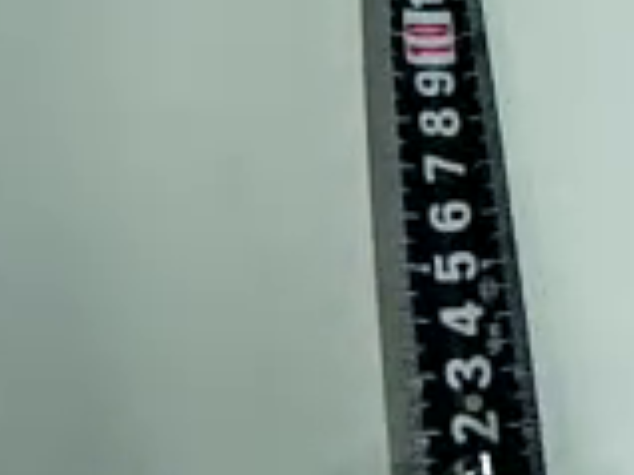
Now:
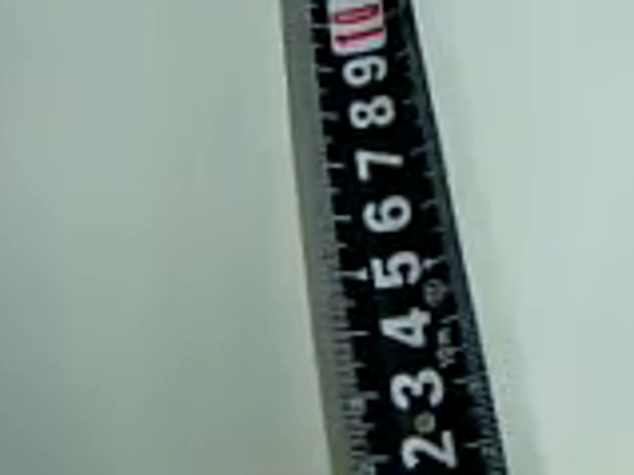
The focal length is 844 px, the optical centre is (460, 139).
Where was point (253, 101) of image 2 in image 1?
[326, 3]
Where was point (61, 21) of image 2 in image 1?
out of view
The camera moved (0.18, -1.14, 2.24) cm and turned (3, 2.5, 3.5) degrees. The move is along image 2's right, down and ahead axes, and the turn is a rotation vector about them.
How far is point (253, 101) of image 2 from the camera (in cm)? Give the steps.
Same point in image 1: (326, 3)
Lens distortion: small
Without the rotation = (326, 3) rotated by (-3, -2.5, -3.5) degrees = (282, 57)
Shift in y = 57 - 101 = -44 px
Pixels from centre = 57 - 139 = -82 px
Depth = (focal length * move down - pixels from centre * move ahead) / shift = (844 * (-1.14) - (-82) * 2.24) / (-44) = (-962.16 - (-183.68)) / (-44) = -778.48 / (-44) = 17.7 cm
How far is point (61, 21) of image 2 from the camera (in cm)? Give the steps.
Same point in image 1: out of view, so can't triangulate
Depth ~ 18.1 cm
